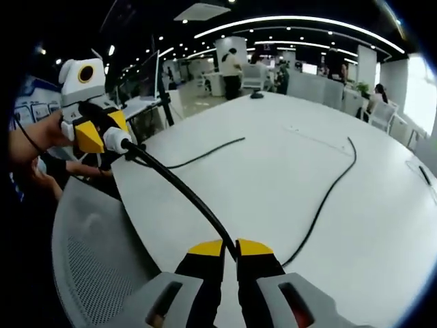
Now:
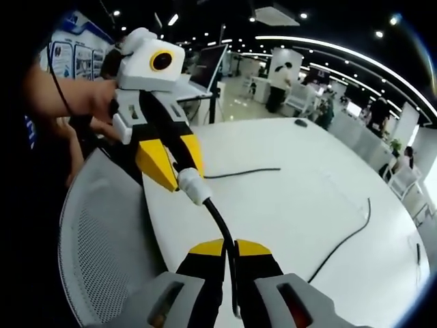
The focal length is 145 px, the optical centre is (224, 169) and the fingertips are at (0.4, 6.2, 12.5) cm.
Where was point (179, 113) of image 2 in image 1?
[109, 103]
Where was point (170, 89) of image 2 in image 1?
[101, 93]
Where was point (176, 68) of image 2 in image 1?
[99, 74]
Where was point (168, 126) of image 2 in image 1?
[99, 113]
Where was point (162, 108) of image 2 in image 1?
[95, 106]
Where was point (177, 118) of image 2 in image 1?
[106, 106]
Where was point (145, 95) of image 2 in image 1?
[83, 103]
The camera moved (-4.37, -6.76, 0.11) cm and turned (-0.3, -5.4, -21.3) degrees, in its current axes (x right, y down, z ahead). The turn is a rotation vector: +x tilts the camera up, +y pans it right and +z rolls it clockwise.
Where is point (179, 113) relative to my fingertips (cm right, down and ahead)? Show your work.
Match in image 1: (109, 103)
Lens distortion: too large to triangulate
Estimated depth: about 15.0 cm
Right of the camera: about -5.2 cm
Down from the camera: about -6.4 cm
From the fingertips = (right, down, depth) - fingertips = (-5.2, -6.4, 15.0) - (0.4, 6.2, 12.5) = (-5.6, -12.6, 2.5) cm
Would the fingertips close on that exact spot? no
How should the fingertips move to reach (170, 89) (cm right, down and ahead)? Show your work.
Match in image 1: (101, 93)
Lens distortion: too large to triangulate
Estimated depth: about 15.8 cm
Right of the camera: about -7.1 cm
Down from the camera: about -10.4 cm
From the fingertips = (right, down, depth) - fingertips = (-7.1, -10.4, 15.8) - (0.4, 6.2, 12.5) = (-7.5, -16.6, 3.3) cm
Would the fingertips close on that exact spot? no
